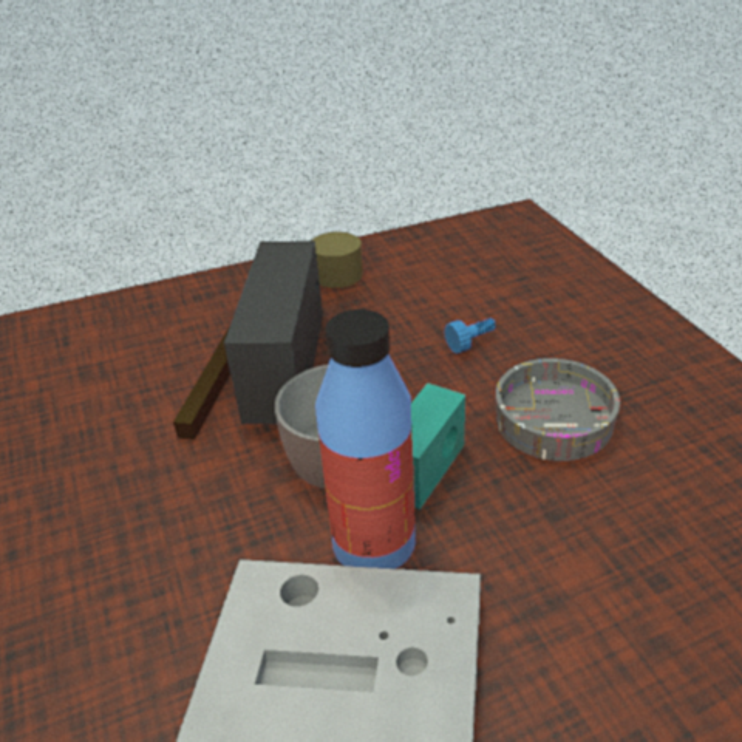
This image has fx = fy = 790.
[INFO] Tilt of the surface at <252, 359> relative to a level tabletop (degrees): 90 degrees
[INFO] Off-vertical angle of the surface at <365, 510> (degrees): 0 degrees
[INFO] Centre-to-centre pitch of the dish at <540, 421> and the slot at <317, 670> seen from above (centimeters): 25 centimetres
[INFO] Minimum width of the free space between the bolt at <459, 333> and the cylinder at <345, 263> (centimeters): 12 centimetres
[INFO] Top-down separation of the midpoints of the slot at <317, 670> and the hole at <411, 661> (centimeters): 5 centimetres
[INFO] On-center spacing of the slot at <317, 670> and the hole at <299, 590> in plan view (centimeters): 5 centimetres
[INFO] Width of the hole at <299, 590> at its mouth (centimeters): 2 centimetres
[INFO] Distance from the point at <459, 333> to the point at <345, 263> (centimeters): 14 centimetres
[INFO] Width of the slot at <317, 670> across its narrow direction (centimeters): 2 centimetres
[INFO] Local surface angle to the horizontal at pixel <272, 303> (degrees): 0 degrees
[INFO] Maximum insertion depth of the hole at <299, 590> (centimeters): 2 centimetres
